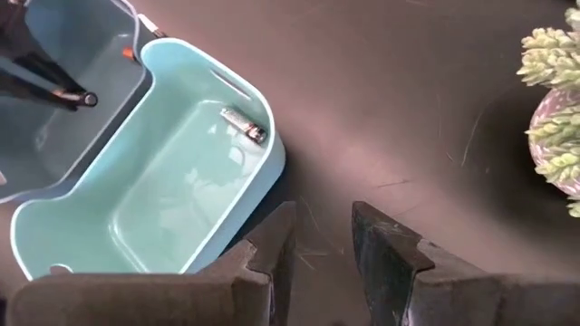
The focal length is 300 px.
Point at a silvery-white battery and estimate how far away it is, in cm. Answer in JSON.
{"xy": [252, 130], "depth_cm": 26.8}
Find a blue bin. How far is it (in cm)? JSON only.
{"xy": [53, 139], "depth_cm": 33.9}
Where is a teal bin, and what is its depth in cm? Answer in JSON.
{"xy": [154, 211], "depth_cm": 28.9}
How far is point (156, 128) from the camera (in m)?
0.282
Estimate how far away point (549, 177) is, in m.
0.148
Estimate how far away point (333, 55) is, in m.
0.279
